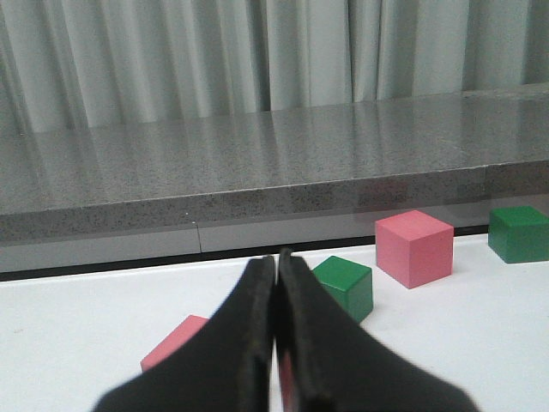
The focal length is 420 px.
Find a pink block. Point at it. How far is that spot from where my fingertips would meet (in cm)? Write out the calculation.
Where the fingertips would meet: pixel (273, 309), depth ≈ 11.6 cm
Pink block: pixel (414, 242), depth ≈ 44.1 cm
Ahead = object depth - fingertip depth = 44.1 - 11.6 = 32.5 cm
Right of the fingertips ≈ 14.6 cm
Down from the fingertips ≈ 2.3 cm
Distance = √(ahead² + right² + down²) = √(32.5² + 14.6² + 2.3²) = 35.7 cm
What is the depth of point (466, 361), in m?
0.356
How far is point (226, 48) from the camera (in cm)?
111.7
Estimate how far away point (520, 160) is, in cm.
52.2
